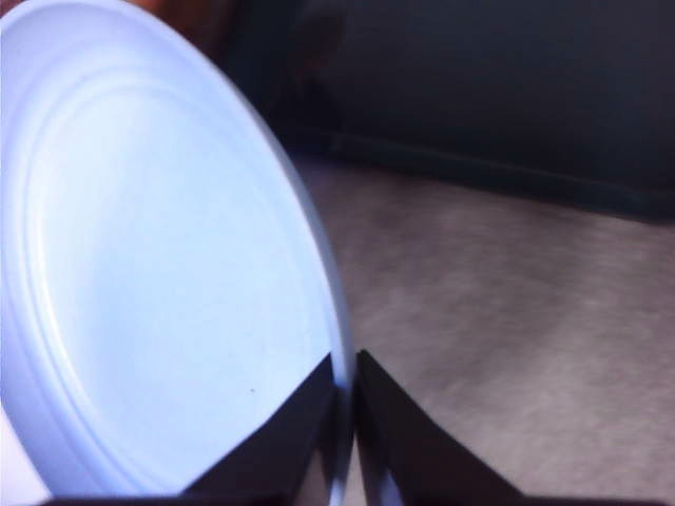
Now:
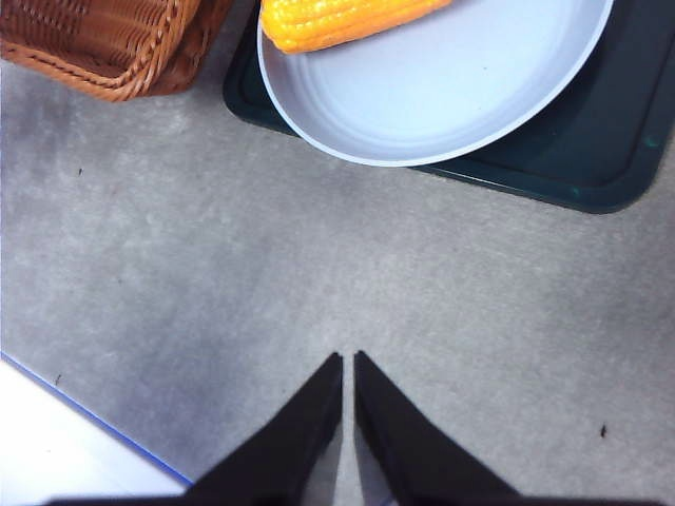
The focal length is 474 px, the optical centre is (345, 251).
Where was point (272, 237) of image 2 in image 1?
hidden
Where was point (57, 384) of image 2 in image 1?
hidden
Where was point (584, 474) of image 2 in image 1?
out of view
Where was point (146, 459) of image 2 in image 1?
out of view
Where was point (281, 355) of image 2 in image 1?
hidden
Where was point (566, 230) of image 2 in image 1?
[624, 248]
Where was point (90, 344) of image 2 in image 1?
hidden
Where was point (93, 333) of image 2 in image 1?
hidden
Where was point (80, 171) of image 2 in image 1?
hidden
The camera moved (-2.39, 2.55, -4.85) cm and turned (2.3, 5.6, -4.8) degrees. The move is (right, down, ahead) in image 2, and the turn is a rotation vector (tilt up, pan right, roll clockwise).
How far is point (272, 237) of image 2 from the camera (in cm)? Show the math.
Match in image 1: hidden, so can't triangulate
Depth ≈ 30.1 cm
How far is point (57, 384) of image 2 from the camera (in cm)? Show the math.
Match in image 1: hidden, so can't triangulate
Depth ≈ 34.2 cm
